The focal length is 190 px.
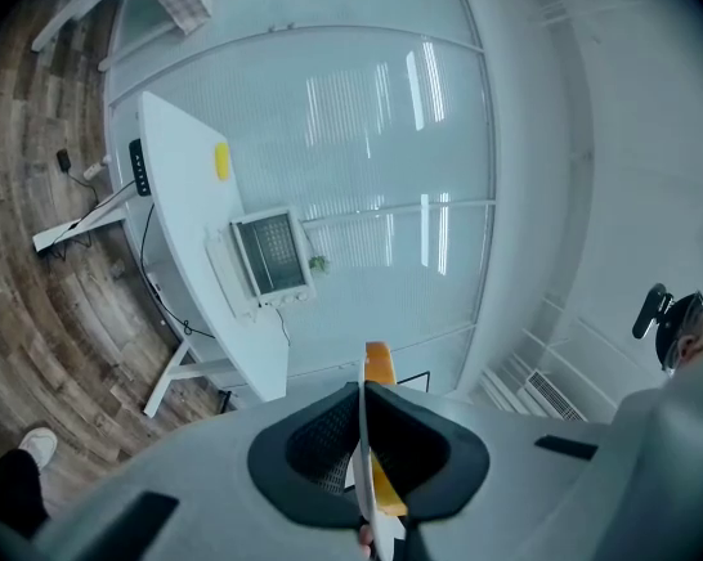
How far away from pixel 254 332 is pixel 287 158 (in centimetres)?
85.0

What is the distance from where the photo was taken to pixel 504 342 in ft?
6.405

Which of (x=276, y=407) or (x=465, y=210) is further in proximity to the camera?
(x=465, y=210)

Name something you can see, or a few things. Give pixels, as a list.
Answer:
- plate (363, 422)

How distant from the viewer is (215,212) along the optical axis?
616mm

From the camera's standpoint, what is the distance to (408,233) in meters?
1.165

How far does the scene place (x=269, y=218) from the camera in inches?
29.12

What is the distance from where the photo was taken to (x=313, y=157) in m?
0.893

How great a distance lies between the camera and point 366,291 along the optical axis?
50.43 inches

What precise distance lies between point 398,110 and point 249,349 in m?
1.367

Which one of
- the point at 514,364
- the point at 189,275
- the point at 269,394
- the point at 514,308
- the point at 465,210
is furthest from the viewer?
the point at 514,364

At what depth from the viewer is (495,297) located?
1558 millimetres

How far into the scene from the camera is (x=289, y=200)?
959 millimetres

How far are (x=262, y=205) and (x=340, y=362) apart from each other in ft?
4.186

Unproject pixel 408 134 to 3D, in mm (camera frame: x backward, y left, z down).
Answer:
(-915, -314, -816)

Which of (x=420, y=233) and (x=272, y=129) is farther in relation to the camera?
(x=420, y=233)

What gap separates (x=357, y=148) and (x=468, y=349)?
2.102 m

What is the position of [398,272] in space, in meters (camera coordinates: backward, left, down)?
(-1.269, -0.312, -0.057)
